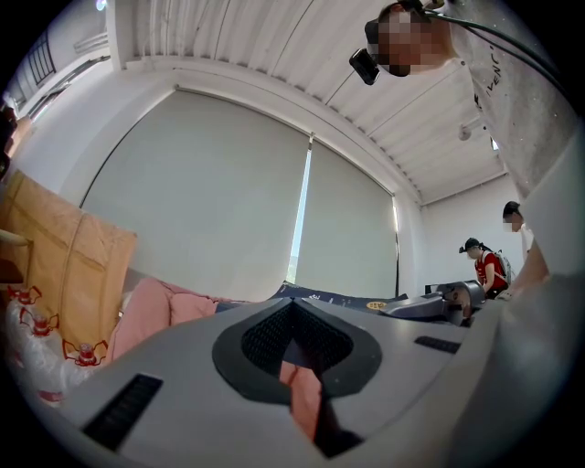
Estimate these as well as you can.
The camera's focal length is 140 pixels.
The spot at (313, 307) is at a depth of 9.0 centimetres.
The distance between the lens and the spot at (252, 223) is 88.6 centimetres.
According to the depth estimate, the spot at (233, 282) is 75.1 centimetres from the camera.
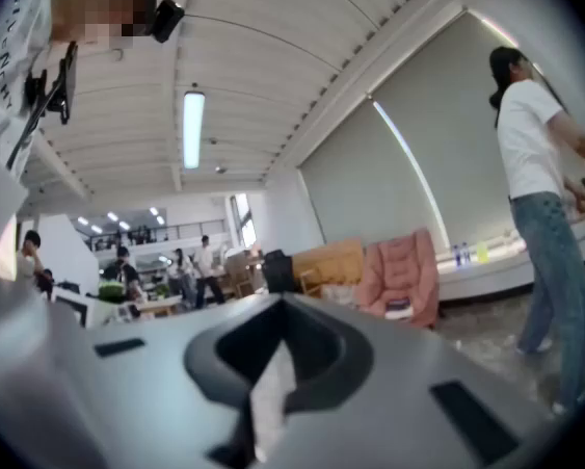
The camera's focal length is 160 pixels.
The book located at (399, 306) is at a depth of 93.5 centimetres.
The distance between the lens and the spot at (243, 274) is 336.4 centimetres.
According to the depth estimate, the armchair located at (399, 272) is 124.2 centimetres from the camera.
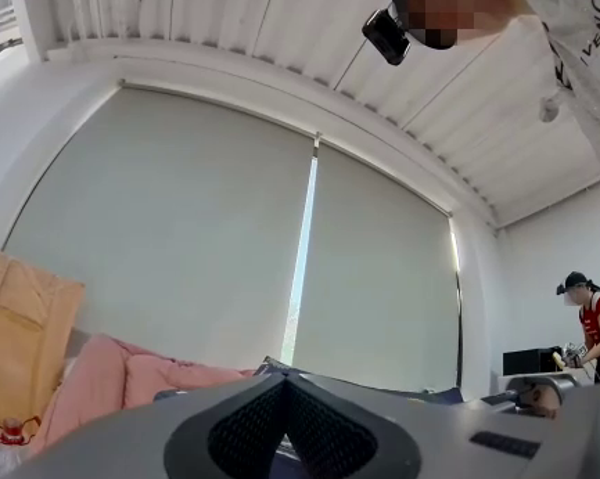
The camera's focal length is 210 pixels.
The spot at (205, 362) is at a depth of 73.9 centimetres.
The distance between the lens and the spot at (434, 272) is 163.6 centimetres.
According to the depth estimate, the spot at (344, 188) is 152.8 centimetres from the camera.
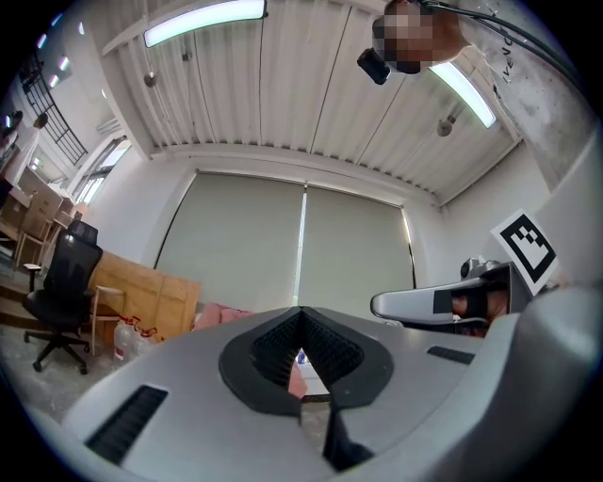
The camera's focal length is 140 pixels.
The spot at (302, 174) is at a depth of 185.8 centimetres.
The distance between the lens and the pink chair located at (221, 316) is 86.5 centimetres.
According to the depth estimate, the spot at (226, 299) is 124.0 centimetres from the camera.
